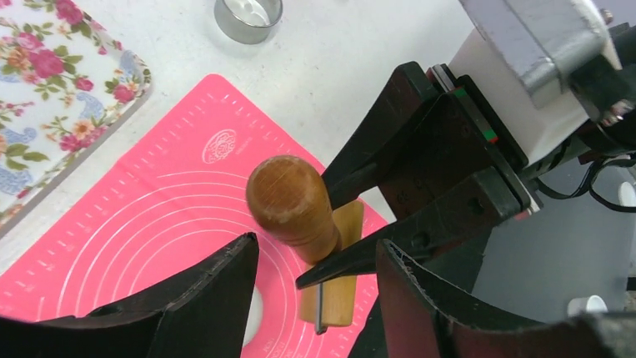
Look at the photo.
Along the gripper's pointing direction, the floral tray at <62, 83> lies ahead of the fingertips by 19.4cm.
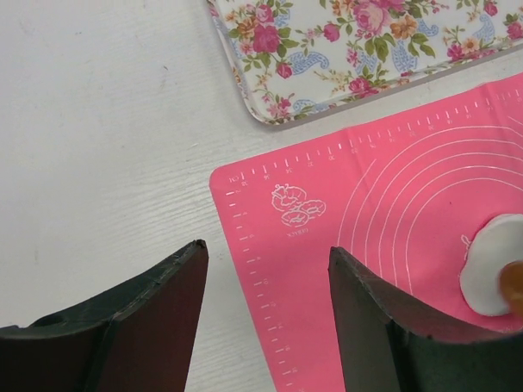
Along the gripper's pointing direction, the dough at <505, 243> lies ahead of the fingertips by 10.8cm.
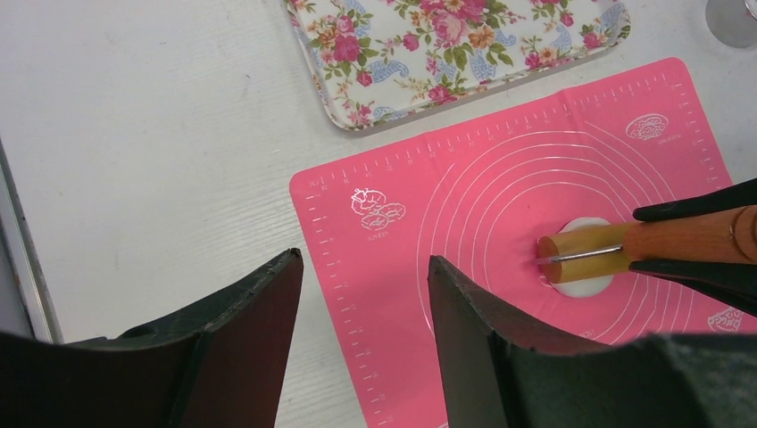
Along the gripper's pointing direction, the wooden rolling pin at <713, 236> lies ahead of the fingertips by 4.3cm.
